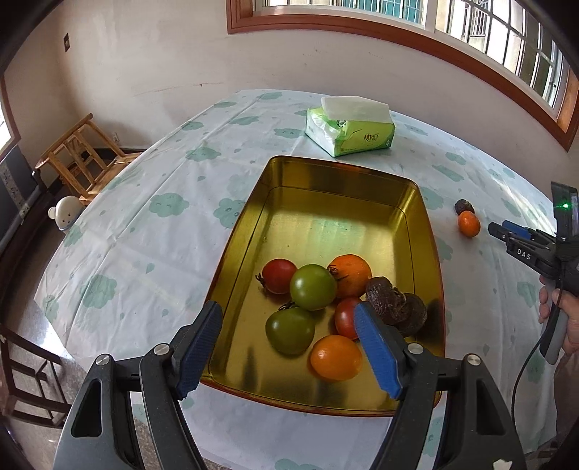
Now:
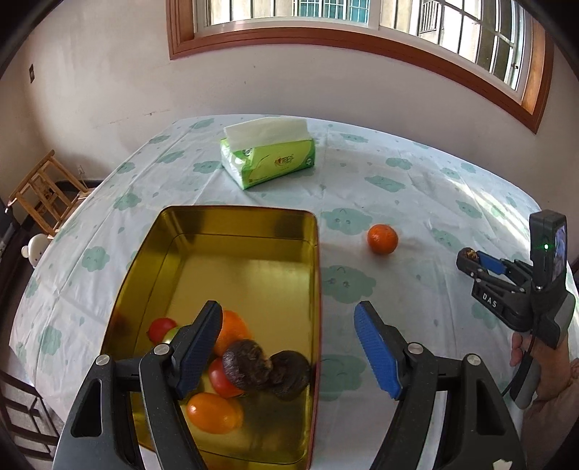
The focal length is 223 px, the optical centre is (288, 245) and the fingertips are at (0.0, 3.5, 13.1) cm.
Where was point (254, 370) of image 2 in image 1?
[394, 304]
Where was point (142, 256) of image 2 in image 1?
[252, 198]
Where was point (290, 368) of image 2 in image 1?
[413, 308]
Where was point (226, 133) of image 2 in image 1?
[323, 103]
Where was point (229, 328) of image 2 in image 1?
[360, 268]
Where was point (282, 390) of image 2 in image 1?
[406, 328]
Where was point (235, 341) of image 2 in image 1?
[370, 279]
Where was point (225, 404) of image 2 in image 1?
[353, 346]
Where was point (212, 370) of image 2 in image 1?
[341, 311]
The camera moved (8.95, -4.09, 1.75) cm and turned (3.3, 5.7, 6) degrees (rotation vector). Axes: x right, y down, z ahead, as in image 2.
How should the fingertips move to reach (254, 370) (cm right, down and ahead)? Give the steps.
In image 1: (394, 304)
Lens distortion: too large to triangulate
Depth ~ 13.3 cm
Right of the camera ~ -2.2 cm
Down from the camera ~ 8.4 cm
From the fingertips = (right, down, depth) - fingertips = (-2.2, 8.4, 13.3) - (0.0, 3.5, 13.1) = (-2.2, 4.9, 0.2) cm
Would the fingertips close on that exact spot? no
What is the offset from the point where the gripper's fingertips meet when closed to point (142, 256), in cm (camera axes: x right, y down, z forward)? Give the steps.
In image 1: (252, 198)
Lens distortion: too large to triangulate
Depth ~ 19.0 cm
Right of the camera ~ -14.7 cm
Down from the camera ~ 1.1 cm
From the fingertips = (right, down, depth) - fingertips = (-14.7, 1.1, 19.0) - (0.0, 3.5, 13.1) = (-14.7, -2.4, 5.9) cm
Would the fingertips close on that exact spot? no
